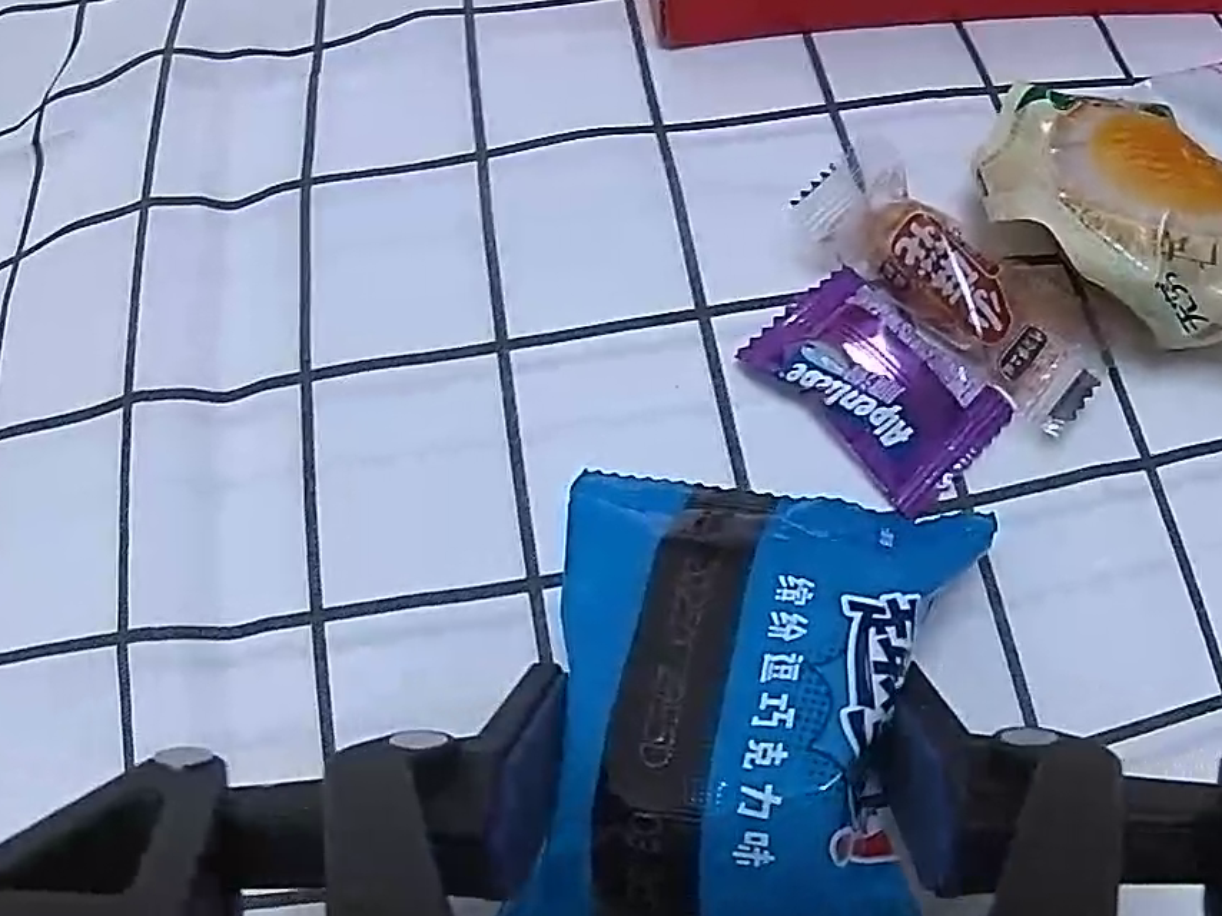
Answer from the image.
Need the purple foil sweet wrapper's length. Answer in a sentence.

The length of the purple foil sweet wrapper is about 1.7 in.

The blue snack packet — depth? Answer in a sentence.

By my estimate, the blue snack packet is 5.3 in from the camera.

